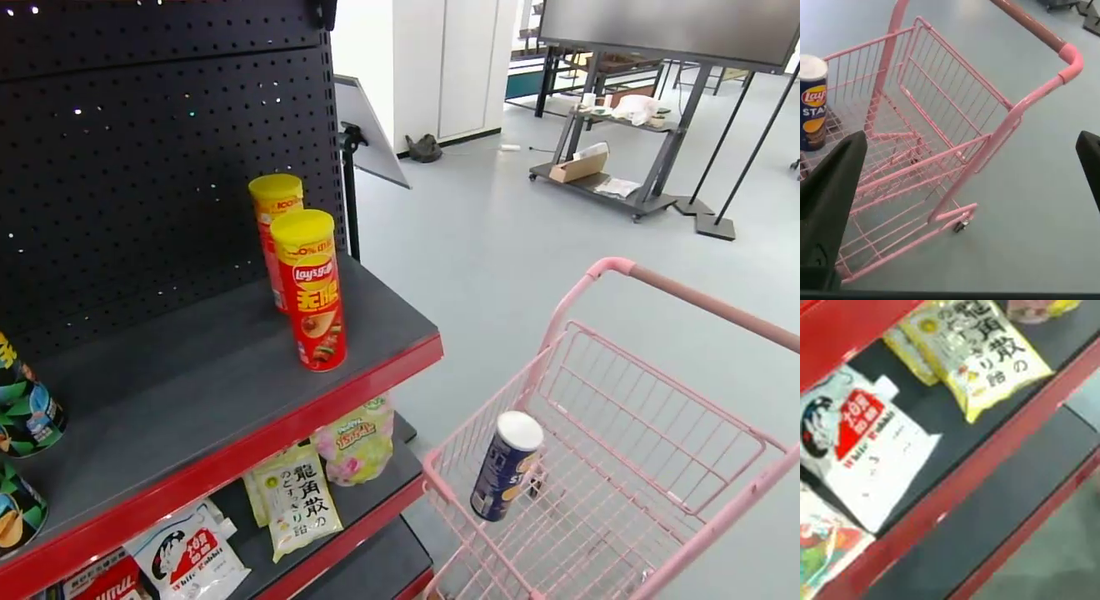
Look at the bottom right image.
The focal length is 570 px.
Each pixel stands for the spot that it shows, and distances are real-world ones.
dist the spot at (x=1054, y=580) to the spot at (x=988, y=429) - 0.506m
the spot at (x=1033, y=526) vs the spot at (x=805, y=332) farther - The spot at (x=1033, y=526)
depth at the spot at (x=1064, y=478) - 1.060m
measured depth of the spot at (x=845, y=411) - 0.636m
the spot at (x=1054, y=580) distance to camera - 1.091m
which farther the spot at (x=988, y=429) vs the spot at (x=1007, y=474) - The spot at (x=1007, y=474)
